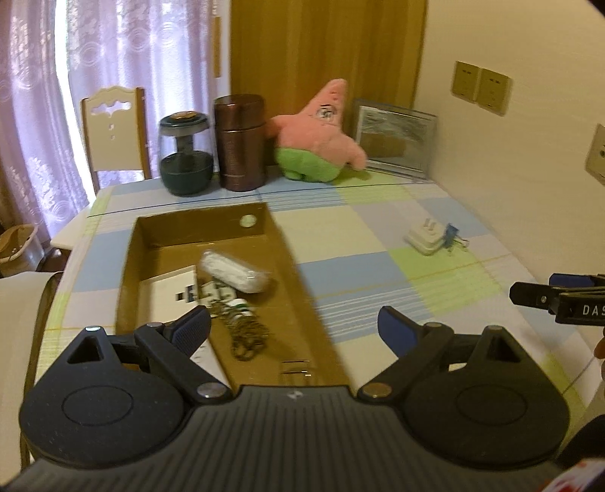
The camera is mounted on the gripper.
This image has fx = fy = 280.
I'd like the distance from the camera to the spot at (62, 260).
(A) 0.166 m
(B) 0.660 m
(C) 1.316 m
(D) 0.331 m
(C)

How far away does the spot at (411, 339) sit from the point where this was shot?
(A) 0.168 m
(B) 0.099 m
(B)

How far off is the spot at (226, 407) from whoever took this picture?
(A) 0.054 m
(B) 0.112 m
(A)

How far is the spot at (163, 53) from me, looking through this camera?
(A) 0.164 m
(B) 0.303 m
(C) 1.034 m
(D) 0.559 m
(C)

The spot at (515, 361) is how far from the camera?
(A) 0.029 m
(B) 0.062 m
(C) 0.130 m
(B)

